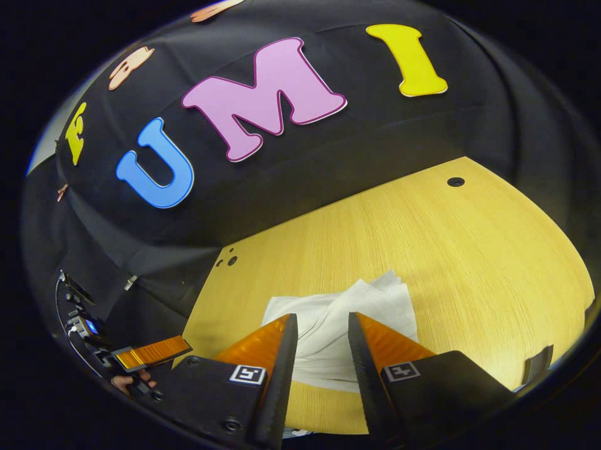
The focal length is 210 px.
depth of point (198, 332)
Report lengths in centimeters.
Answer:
approximately 55.7 centimeters
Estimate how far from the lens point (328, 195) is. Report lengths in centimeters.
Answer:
approximately 67.5 centimeters
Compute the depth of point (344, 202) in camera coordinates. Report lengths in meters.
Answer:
approximately 0.698 meters
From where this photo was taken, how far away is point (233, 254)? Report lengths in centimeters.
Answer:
approximately 85.2 centimeters
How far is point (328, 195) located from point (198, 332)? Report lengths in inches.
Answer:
approximately 28.9 inches
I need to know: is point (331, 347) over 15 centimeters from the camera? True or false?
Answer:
true
